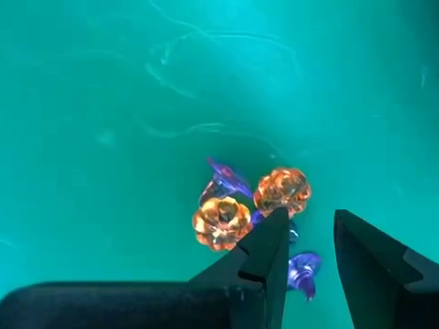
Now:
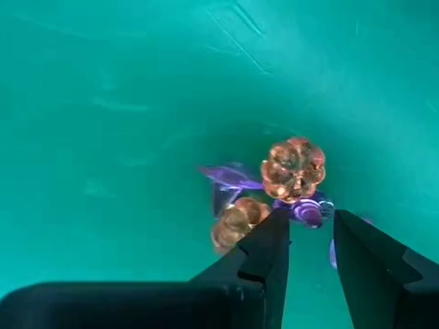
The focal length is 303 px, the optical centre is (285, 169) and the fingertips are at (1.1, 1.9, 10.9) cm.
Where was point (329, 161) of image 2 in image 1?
[313, 196]
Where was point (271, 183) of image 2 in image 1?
[262, 196]
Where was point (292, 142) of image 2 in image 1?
[291, 172]
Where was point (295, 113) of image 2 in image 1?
[298, 151]
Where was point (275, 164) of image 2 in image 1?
[271, 183]
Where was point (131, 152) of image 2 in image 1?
[156, 123]
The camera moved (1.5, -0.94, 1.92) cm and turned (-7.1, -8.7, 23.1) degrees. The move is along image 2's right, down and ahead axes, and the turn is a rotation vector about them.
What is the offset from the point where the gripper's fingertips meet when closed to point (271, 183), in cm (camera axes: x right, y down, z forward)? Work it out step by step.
In image 1: (262, 196)
Lens distortion: small
With the camera's turn undone = (262, 196) rotated by (7.1, 8.7, -23.1) degrees = (312, 157)
Parallax in x = 312 - 271 = 41 px
Pixels from centre = 312 - 285 = 27 px
Depth = (focal length * move right - pixels from centre * move ahead) / parallax = (303 * 1.5 - 27 * 1.92) / 41 = (454.5 - 51.84) / 41 = 402.66 / 41 = 9.8 cm
Right of the camera = (x - centre x) * depth / focal length = (271 - 285) * 9.8 / 303 = -0.5 cm
Down from the camera = (y - centre y) * depth / focal length = (183 - 169) * 9.8 / 303 = 0.5 cm
Offset = (right, down, depth) - fingertips = (-0.5, 0.5, 9.8) - (1.1, 1.9, 10.9) = (-1.6, -1.4, -1.1) cm
Between the fingers? maybe
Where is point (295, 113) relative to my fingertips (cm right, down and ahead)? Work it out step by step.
In image 1: (298, 151)
Lens distortion: small
With the camera's turn undone = (298, 151) rotated by (7.1, 8.7, -23.1) degrees = (328, 100)
Parallax in x = 328 - 295 = 33 px
Pixels from centre = 328 - 285 = 43 px
Depth = (focal length * move right - pixels from centre * move ahead) / parallax = (303 * 1.5 - 43 * 1.92) / 33 = (454.5 - 82.56) / 33 = 371.94 / 33 = 11.3 cm
Right of the camera = (x - centre x) * depth / focal length = (295 - 285) * 11.3 / 303 = 0.4 cm
Down from the camera = (y - centre y) * depth / focal length = (113 - 169) * 11.3 / 303 = -2.1 cm
Offset = (right, down, depth) - fingertips = (0.4, -2.1, 11.3) - (1.1, 1.9, 10.9) = (-0.7, -4.0, 0.4) cm
Between the fingers? no
